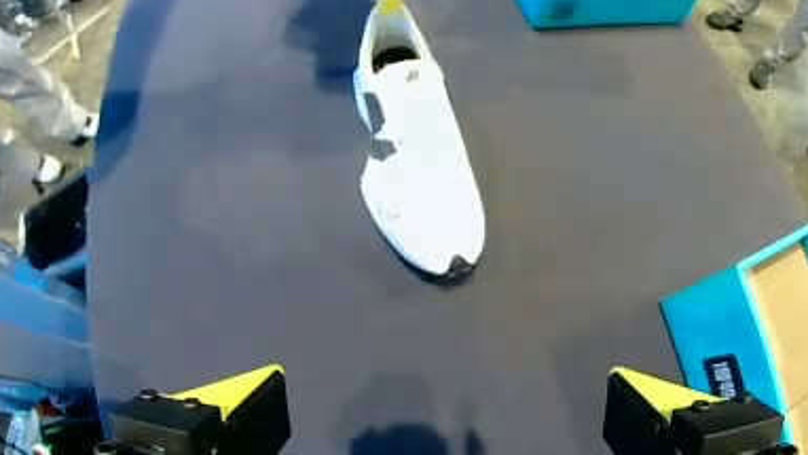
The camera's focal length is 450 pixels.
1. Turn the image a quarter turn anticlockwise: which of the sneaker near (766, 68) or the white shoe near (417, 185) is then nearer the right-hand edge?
The white shoe.
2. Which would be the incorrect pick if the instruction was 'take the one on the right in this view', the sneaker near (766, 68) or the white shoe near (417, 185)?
The white shoe.
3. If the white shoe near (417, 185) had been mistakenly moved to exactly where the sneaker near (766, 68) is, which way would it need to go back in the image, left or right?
Left.
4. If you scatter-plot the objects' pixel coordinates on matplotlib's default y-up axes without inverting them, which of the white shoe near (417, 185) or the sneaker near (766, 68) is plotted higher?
The white shoe.
